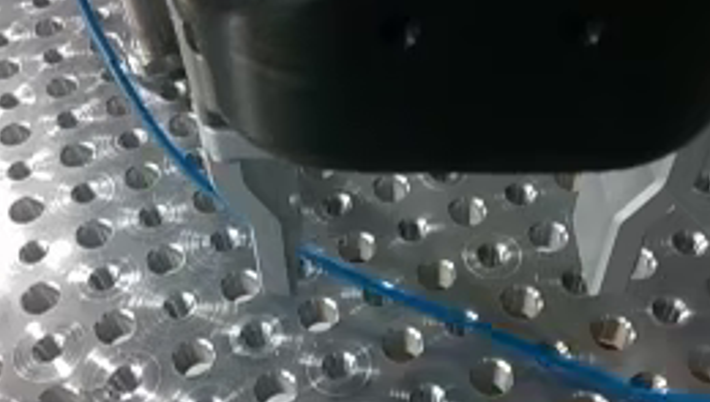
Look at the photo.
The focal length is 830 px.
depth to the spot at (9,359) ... 7 inches.
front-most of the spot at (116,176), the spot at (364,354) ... The spot at (364,354).
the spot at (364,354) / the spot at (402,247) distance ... 1 inch.
